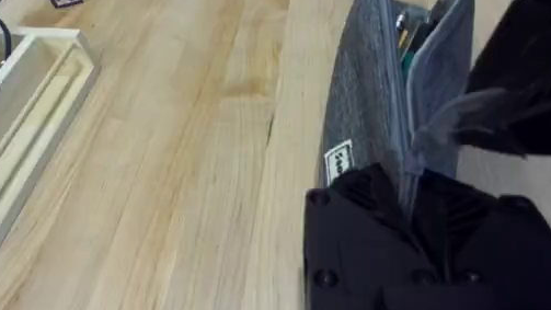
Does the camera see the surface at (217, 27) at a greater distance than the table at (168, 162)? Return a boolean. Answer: true
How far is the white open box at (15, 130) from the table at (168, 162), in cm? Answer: About 11.9 centimetres.
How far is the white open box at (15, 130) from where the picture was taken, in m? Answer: 0.310 metres or so.
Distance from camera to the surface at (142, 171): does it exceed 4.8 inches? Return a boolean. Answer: true
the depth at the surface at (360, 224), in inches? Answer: I'd estimate 4.9 inches.
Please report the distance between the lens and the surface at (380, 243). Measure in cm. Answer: That's 11.6 centimetres.
